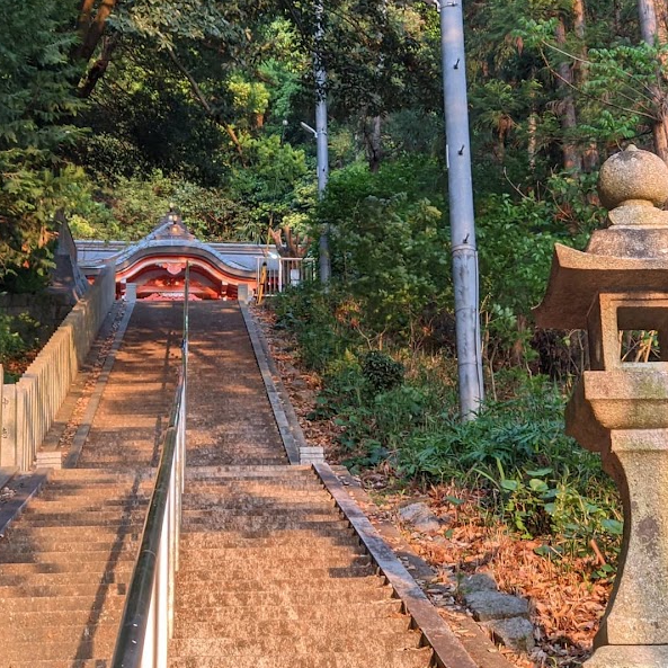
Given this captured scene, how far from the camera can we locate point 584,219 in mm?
16936

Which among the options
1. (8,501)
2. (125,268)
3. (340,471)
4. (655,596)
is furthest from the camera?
(125,268)

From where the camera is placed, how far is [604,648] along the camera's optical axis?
5.78m

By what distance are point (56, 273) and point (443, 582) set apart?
66.7ft

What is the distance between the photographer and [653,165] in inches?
237

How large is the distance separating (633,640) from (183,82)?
18394 mm

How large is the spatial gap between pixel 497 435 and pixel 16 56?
792 cm

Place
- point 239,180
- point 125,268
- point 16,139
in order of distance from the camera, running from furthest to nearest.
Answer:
point 239,180 → point 125,268 → point 16,139

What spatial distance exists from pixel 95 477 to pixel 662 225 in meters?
6.66

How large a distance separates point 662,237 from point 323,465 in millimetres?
6101

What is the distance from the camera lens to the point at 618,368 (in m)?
5.90

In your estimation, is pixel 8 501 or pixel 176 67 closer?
pixel 8 501

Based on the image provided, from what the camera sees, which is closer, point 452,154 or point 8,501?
point 8,501

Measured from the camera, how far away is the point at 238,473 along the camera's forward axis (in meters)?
10.7

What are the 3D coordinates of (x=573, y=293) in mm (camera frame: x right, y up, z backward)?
(1368, 231, -6062)

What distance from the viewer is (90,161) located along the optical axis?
2297cm

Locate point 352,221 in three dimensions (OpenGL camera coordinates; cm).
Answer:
(33, 205, -1937)

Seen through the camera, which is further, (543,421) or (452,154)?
(452,154)

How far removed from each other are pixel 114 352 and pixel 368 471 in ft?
29.8

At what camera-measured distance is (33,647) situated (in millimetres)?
6112

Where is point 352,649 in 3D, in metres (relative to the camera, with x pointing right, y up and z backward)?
(0.11, -1.85, -6.28)

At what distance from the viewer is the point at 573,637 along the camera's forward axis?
22.6ft

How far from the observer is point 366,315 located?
18.5m
